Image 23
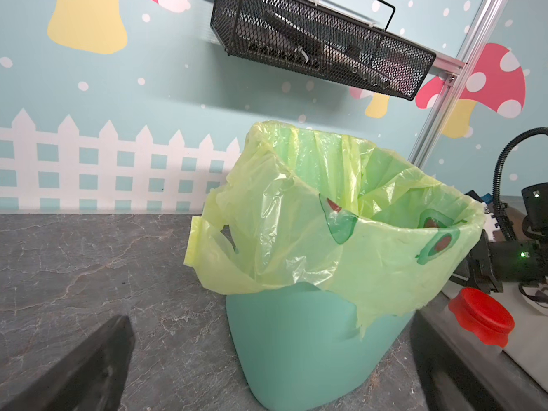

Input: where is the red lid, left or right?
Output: Right
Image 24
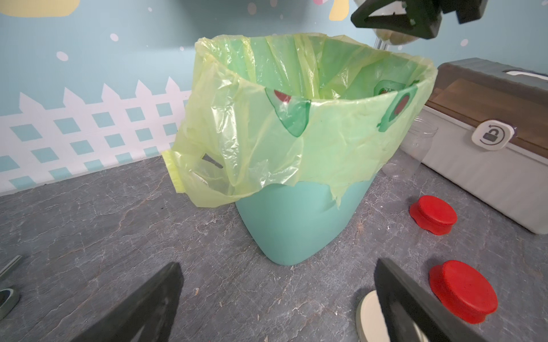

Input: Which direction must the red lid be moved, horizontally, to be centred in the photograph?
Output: Left
